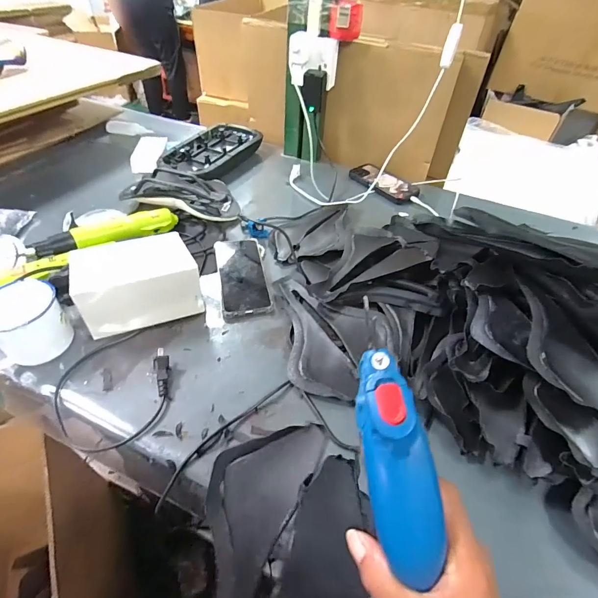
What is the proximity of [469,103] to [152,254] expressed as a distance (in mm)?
816

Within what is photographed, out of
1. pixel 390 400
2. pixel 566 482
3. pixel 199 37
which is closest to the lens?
pixel 390 400

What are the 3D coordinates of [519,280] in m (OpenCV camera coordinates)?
(0.274, -0.023, 0.450)

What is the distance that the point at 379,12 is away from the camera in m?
2.168

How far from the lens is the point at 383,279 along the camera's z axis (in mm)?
592

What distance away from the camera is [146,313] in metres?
0.515

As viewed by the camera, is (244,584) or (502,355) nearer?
(244,584)

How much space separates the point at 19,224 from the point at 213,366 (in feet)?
1.663

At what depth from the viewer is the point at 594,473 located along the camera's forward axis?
14.32 inches

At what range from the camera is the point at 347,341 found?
0.503 metres

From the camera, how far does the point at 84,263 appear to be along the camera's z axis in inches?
19.57

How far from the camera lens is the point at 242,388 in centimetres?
47.5

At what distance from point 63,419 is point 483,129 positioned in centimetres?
261.6

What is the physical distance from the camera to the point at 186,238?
0.676m

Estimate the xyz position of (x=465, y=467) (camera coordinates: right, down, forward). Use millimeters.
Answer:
(198, 200, 431)

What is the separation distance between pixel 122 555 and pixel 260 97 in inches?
48.75

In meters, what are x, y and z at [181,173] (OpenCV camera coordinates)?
(-0.239, -0.254, 0.737)

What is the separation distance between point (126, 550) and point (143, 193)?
2.877ft

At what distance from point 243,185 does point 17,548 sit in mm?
1115

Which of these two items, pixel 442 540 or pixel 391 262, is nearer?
pixel 442 540

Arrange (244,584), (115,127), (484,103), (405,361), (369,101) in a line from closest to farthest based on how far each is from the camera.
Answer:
(244,584) → (405,361) → (369,101) → (115,127) → (484,103)

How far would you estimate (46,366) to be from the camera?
1.654 ft

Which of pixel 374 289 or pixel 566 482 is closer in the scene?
pixel 566 482
